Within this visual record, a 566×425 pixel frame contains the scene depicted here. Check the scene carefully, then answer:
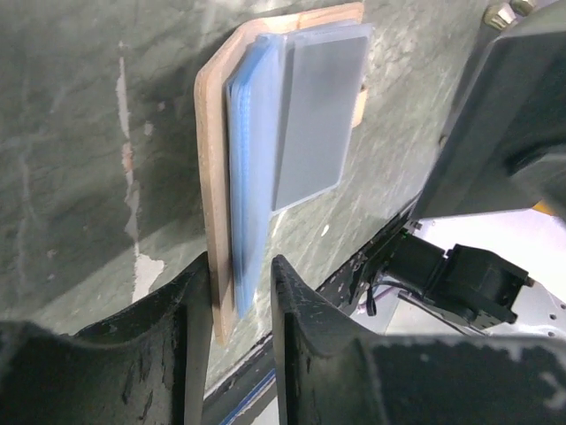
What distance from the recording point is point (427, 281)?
47.3cm

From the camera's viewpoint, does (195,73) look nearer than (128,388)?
No

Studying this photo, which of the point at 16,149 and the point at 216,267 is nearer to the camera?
the point at 16,149

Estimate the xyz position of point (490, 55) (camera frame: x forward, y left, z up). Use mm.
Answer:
(102, -54, 41)

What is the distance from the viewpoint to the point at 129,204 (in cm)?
13.6

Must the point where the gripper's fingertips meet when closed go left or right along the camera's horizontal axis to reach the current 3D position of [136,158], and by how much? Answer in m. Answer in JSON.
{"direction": "left", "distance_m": 0.036}

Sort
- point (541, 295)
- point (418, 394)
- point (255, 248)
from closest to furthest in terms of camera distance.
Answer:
point (418, 394) < point (255, 248) < point (541, 295)

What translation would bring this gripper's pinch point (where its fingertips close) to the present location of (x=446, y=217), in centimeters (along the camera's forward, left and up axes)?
(1.2, -8.2, 1.6)

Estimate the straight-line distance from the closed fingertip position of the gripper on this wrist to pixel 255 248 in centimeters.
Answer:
0.7

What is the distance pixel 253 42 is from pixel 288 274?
82 mm

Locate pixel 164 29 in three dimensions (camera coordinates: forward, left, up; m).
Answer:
(0.118, 0.038, 0.058)

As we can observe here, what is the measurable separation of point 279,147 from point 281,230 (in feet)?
0.247

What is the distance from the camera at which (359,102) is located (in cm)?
24.9

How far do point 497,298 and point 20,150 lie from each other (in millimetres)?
463

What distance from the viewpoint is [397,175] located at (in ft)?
1.380

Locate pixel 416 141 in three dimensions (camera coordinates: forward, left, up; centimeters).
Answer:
(42.1, -14.4, 7.7)

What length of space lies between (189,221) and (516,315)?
1.295 feet

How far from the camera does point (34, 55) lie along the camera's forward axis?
0.300ft

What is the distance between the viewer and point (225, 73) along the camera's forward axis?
0.349 feet

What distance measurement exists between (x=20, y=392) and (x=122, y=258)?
0.119 m

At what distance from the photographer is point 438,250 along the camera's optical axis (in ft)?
1.585

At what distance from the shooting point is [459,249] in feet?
1.551

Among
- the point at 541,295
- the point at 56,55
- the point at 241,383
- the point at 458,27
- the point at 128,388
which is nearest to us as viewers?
the point at 128,388

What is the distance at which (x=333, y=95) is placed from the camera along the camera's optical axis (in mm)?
194

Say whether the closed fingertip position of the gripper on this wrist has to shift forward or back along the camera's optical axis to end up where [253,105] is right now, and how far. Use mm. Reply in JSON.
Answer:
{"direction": "back", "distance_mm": 36}

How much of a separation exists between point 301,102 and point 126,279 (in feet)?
0.360

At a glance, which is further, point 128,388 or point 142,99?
point 142,99
